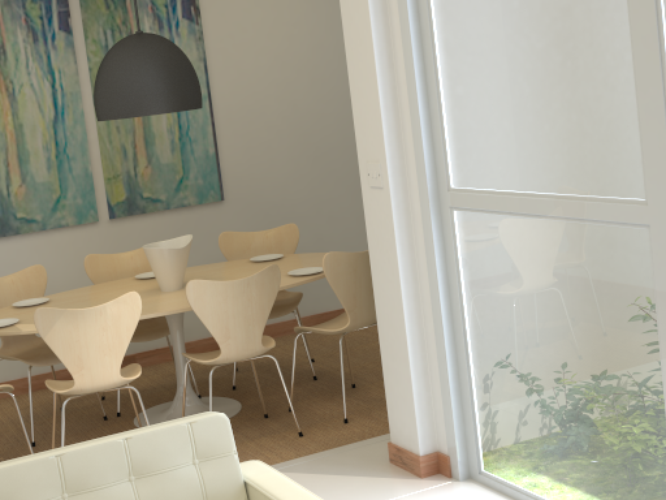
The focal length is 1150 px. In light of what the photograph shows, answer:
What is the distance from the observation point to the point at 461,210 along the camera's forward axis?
4784 mm

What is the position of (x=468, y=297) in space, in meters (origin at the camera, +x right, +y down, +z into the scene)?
(0.56, 0.20, 4.86)

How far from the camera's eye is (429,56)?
477 cm

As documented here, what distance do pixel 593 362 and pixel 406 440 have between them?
1.28 m

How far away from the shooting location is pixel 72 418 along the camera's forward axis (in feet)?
22.1

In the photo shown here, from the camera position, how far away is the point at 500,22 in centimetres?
433

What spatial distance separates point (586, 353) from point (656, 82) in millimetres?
1076

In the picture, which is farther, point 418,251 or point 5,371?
point 5,371

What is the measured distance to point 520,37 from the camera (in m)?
4.23

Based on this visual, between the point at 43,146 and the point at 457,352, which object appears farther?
the point at 43,146

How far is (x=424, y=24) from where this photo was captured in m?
4.76

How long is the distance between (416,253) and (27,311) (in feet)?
7.81

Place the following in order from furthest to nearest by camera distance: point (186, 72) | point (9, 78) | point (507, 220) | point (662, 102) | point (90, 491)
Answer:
point (9, 78) → point (186, 72) → point (507, 220) → point (662, 102) → point (90, 491)

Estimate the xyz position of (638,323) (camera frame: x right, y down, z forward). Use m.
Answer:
(1.02, 0.24, 3.96)

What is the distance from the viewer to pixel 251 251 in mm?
7298

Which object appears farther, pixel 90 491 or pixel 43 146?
pixel 43 146

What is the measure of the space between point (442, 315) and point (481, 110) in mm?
938

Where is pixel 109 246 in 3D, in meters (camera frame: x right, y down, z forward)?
(-1.49, -0.02, 7.63)

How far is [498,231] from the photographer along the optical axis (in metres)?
4.58

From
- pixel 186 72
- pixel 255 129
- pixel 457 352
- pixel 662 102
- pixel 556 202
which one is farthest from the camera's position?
pixel 255 129

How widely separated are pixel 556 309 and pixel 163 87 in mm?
2634

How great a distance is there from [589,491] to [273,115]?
14.3 feet

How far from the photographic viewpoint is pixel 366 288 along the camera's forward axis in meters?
6.15
